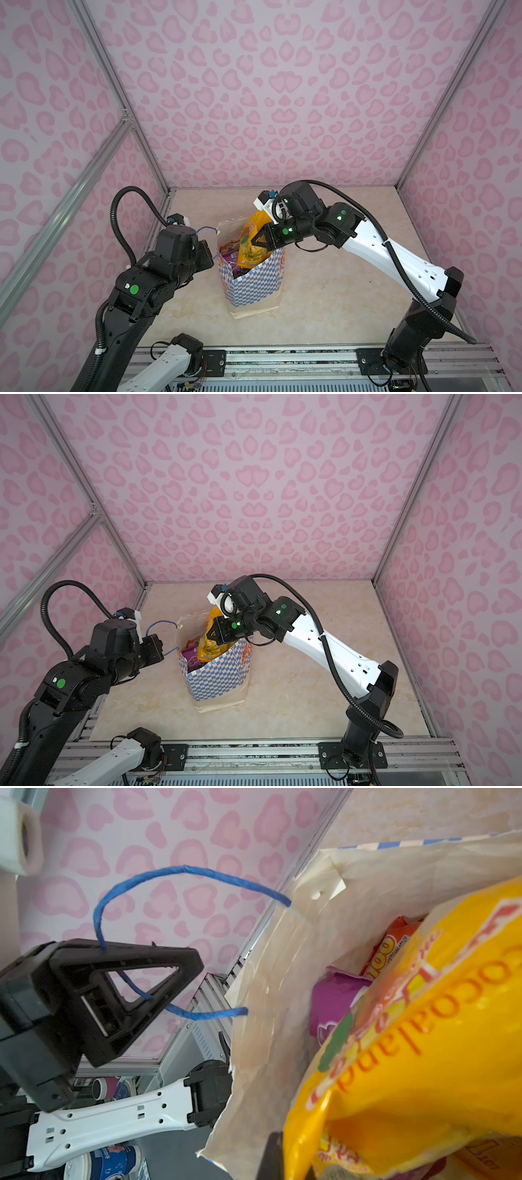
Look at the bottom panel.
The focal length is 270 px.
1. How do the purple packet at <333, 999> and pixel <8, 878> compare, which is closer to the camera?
pixel <8, 878>
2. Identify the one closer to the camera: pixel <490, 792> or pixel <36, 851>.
pixel <36, 851>
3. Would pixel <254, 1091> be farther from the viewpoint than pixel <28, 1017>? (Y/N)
Y
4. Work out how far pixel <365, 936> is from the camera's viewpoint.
~28.1 centimetres
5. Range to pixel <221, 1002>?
~64.1 centimetres
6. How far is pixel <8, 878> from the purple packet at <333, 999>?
~22.1 centimetres
